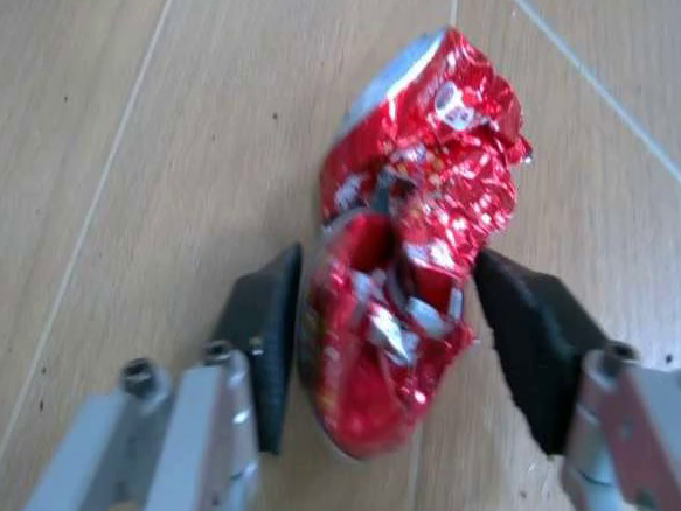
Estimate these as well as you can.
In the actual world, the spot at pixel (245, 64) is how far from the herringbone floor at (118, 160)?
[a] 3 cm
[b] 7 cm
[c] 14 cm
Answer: b
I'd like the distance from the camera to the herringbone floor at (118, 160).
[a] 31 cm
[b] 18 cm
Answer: b
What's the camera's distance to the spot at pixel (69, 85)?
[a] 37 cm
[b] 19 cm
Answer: b
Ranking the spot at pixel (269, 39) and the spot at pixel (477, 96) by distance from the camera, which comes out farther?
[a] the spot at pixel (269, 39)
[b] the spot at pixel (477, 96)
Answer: a
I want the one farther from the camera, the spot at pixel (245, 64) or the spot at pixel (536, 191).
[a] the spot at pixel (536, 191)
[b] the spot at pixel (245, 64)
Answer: b
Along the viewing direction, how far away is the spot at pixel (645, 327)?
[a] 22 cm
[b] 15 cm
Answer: b
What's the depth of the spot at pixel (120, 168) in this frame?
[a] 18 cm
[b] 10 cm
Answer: a
